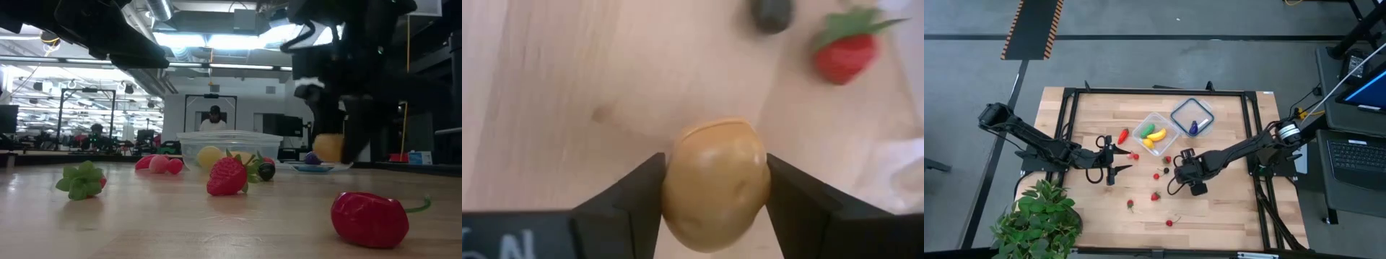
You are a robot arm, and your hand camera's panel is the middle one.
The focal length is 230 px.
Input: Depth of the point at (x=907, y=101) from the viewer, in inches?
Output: Maybe 6.7 in.
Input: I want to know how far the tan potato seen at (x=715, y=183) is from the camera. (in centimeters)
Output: Depth: 8.3 cm.
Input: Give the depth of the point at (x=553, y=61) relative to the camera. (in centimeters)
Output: The depth is 11.5 cm.
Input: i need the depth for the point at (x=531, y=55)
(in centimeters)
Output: Estimated at 11.2 cm.
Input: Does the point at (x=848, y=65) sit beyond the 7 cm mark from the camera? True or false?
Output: True.
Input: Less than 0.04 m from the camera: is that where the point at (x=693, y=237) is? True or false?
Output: False.
